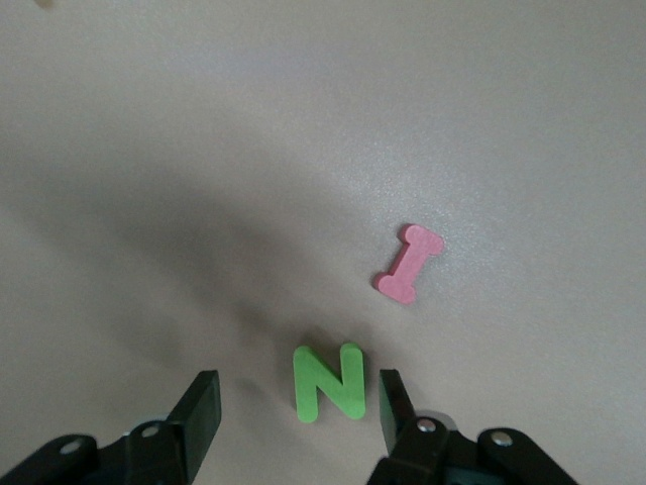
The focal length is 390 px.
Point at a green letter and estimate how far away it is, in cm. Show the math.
Location: (313, 374)
Endpoints: (295, 384), (363, 380)
Size in pixels = √((363 − 295)² + (384 − 380)²) = 68 px
Physical size ≈ 2.9 cm
Distance = focal length × physical size ÷ size in pixels = 390 × 2.9 ÷ 68 = 16.6 cm
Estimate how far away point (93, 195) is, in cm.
16.1
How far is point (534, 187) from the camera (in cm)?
16.5
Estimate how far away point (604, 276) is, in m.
0.168
